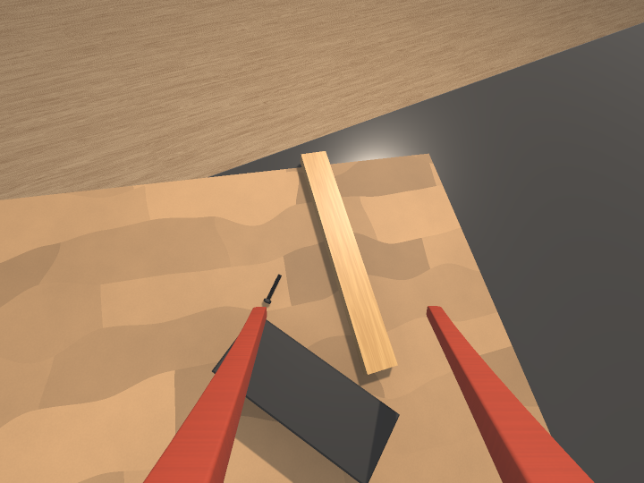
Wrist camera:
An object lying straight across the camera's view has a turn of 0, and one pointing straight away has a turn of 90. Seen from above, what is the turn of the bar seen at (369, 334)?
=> ~74 degrees
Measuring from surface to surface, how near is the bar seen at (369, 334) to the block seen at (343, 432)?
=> ~1.0 cm
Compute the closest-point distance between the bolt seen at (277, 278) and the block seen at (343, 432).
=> ~1.2 cm
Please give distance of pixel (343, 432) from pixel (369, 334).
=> ~5.9 cm
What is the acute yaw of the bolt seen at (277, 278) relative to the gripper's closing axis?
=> ~68 degrees
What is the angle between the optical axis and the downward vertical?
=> ~24 degrees
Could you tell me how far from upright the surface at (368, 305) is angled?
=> ~90 degrees
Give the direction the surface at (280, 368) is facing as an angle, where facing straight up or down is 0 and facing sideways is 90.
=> ~0 degrees
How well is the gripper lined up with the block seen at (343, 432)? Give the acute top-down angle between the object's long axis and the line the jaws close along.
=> ~33 degrees
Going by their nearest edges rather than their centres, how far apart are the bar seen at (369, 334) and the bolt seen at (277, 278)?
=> ~3.7 cm
